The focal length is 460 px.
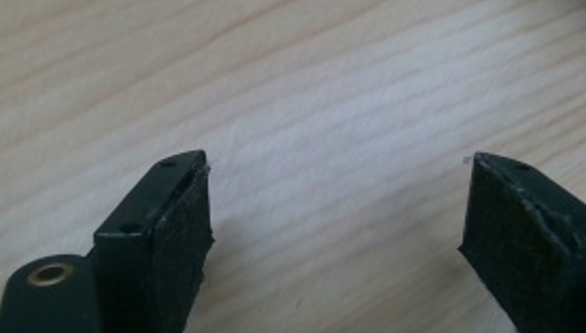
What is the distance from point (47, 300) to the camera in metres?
0.06

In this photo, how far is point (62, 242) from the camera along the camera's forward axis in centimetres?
11.9

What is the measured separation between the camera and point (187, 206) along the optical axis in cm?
8.5

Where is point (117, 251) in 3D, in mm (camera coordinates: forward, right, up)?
(69, -26, -13)

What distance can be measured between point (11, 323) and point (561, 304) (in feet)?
0.26

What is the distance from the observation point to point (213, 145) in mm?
161

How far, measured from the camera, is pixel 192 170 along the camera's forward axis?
0.09m

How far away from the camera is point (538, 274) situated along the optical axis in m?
0.08

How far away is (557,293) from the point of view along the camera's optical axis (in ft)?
0.24

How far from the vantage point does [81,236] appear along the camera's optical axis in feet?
0.40

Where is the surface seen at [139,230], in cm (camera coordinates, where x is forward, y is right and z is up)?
(7.0, -2.3, -1.0)

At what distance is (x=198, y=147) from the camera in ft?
0.52

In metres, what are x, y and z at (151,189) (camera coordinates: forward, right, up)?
(0.083, -0.025, -0.004)
